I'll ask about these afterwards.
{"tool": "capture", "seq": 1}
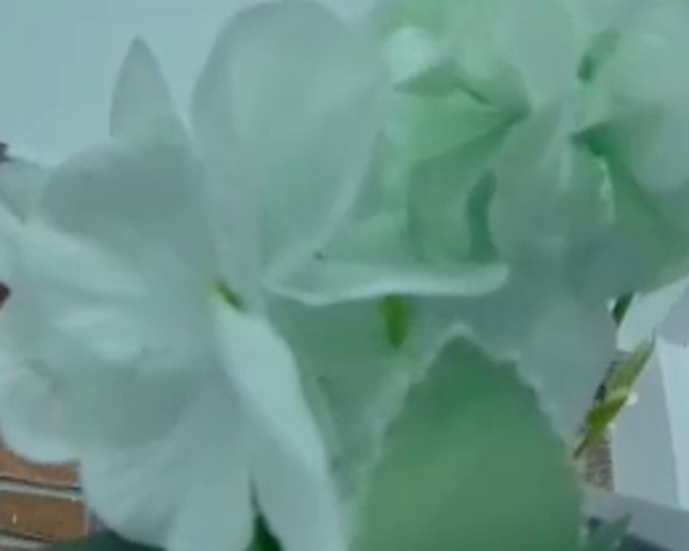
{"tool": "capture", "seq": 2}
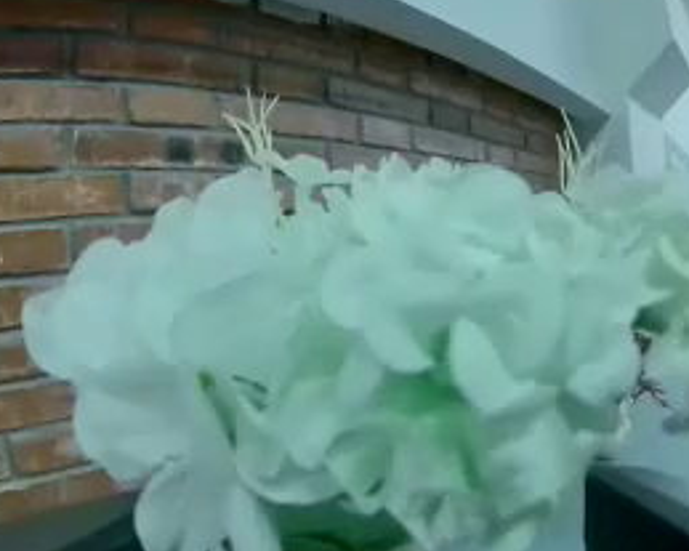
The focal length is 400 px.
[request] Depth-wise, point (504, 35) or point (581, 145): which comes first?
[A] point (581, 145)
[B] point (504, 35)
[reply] B
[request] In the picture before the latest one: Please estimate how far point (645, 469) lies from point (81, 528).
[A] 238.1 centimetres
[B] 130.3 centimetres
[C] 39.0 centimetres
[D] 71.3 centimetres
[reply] B
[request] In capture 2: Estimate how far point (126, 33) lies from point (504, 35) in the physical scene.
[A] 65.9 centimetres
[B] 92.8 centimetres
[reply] A
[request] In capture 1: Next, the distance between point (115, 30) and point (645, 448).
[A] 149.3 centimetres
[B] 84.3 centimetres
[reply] A
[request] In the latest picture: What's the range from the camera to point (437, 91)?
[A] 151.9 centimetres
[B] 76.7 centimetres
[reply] B
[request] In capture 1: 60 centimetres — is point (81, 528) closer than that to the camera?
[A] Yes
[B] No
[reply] A
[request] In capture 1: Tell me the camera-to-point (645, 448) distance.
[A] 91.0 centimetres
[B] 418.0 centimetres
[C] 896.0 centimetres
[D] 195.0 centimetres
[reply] A
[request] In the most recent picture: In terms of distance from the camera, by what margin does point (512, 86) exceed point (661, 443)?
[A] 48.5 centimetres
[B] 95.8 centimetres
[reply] A
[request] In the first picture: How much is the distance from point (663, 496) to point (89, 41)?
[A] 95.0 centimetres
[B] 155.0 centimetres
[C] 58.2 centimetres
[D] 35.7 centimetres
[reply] B
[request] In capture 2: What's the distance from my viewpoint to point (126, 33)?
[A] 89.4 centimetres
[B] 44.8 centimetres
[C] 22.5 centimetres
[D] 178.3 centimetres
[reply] B
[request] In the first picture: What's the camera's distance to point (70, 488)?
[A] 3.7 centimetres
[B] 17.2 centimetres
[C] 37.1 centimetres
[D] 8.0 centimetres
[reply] C
